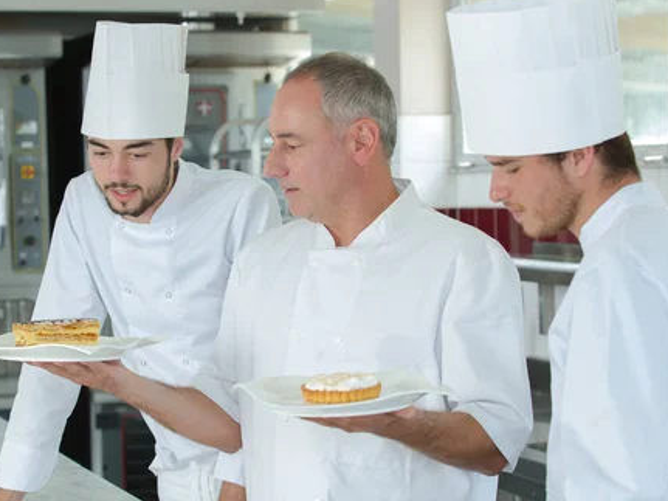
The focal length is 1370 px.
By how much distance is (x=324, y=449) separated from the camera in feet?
6.78

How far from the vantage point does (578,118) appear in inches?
65.2

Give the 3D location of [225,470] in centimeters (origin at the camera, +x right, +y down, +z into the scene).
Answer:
(-18, 37, 230)

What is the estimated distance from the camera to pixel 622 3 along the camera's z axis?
443 centimetres

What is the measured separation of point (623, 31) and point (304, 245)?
252cm

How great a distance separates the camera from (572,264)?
4304mm

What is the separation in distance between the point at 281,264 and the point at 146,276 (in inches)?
17.0

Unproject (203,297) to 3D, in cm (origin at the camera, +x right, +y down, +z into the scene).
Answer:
(-24, 9, 257)

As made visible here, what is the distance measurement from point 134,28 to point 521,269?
6.97 feet

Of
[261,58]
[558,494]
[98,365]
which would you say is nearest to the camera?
[558,494]

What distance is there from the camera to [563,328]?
157 centimetres

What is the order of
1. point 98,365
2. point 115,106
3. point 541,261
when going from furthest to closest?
point 541,261
point 115,106
point 98,365

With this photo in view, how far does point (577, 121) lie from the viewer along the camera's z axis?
5.43 feet

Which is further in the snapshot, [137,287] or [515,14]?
[137,287]

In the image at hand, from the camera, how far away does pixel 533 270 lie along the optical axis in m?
4.32

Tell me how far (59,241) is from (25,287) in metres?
2.72

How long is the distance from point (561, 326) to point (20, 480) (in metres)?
1.10

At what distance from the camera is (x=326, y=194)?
2.12m

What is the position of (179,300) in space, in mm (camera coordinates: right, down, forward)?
(-290, 93, 2560)

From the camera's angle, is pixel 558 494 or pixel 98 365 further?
pixel 98 365

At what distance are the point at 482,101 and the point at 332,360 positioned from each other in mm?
506

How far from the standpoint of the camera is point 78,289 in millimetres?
2609
